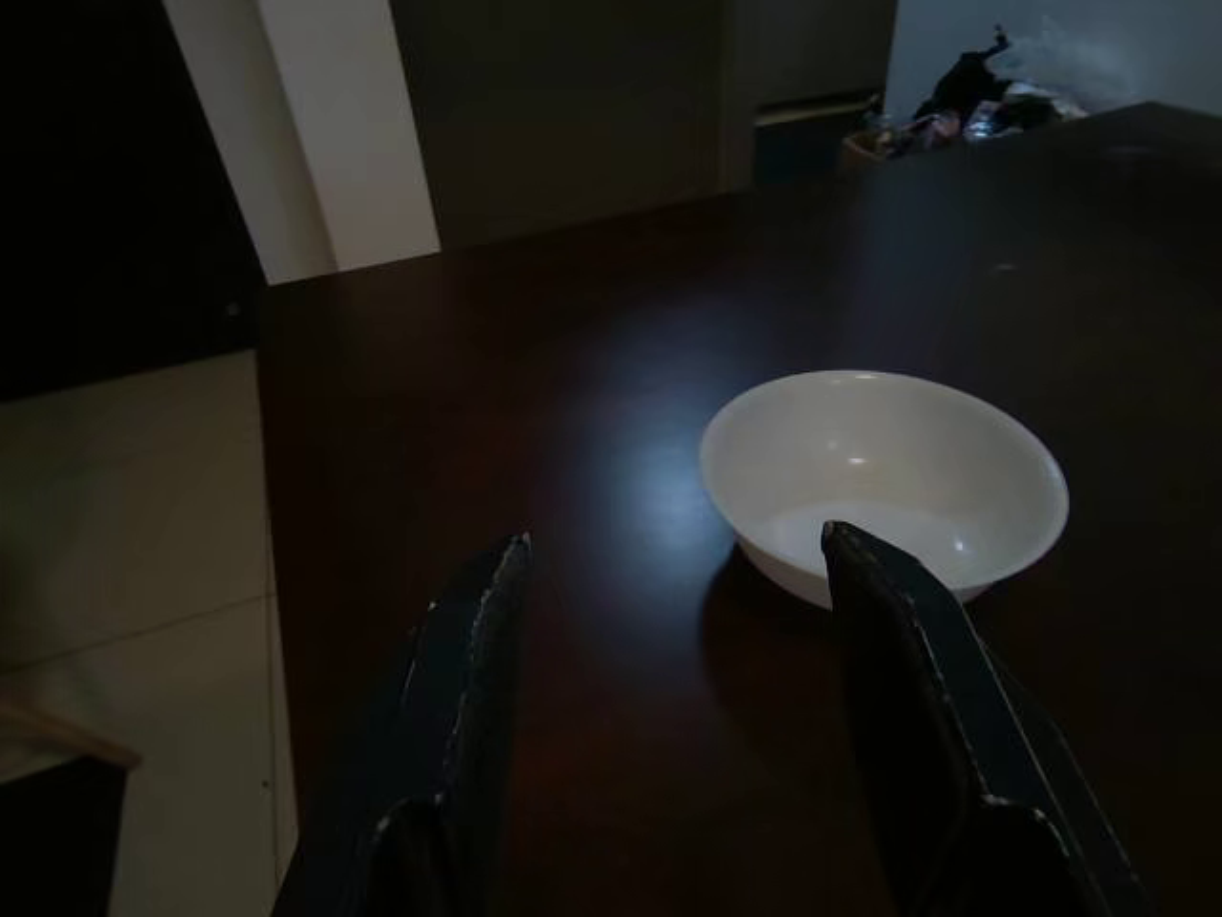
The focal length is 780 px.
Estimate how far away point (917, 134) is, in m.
1.01
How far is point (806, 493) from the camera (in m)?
0.34
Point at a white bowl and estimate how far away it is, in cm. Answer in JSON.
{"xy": [902, 457], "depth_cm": 35.0}
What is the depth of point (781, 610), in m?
0.30
